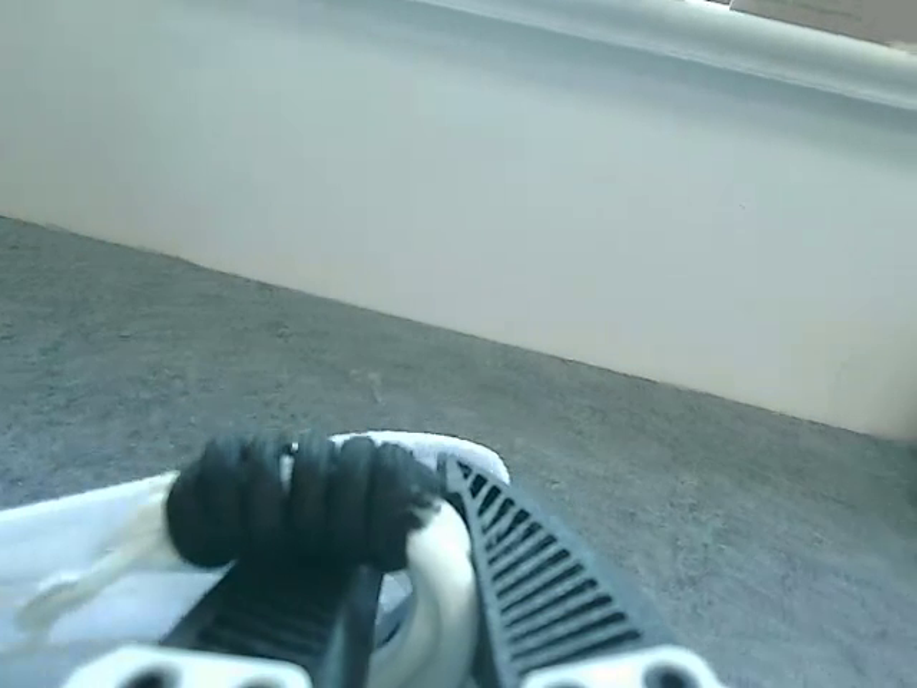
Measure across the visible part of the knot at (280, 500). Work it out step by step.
Physical span ≈ 4.0 cm
Edges: (168, 498), (432, 505)
Span in pixels = √((432 - 168)² + (505 - 498)²) = 264 px
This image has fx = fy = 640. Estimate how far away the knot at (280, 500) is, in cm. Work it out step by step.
Distance from the camera = focal length · physical span / span in pixels = 640 · 4.0 / 264 = 9.7 cm
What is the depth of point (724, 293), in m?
0.506
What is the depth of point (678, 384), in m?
0.540
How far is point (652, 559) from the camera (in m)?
0.365
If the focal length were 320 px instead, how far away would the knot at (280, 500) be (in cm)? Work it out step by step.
Distance from the camera = focal length · physical span / span in pixels = 320 · 4.0 / 264 = 4.8 cm
